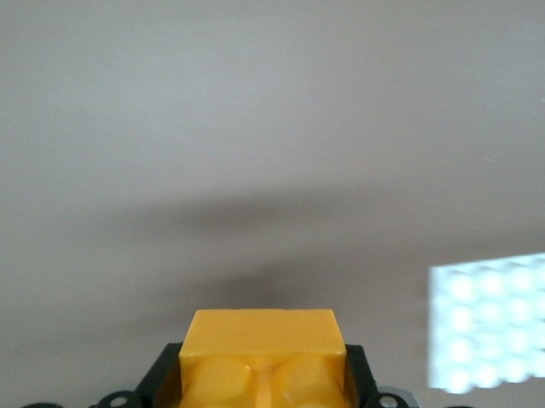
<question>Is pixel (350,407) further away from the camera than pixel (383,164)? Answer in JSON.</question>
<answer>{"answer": false}</answer>
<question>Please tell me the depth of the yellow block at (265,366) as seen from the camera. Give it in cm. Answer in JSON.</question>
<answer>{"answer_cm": 14.1}</answer>
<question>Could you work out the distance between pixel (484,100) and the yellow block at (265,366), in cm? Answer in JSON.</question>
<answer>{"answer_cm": 32.1}</answer>
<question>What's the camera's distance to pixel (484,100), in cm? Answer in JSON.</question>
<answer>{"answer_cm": 34.3}</answer>
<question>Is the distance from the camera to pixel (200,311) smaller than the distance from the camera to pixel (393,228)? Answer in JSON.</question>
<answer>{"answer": true}</answer>
